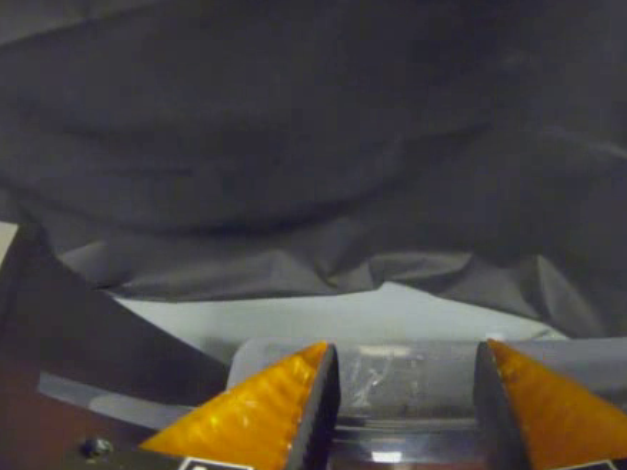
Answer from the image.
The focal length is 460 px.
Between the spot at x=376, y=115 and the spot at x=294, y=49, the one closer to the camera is the spot at x=294, y=49.
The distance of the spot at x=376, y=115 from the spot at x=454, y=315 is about 23.7 inches.
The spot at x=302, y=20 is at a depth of 16.6 inches.
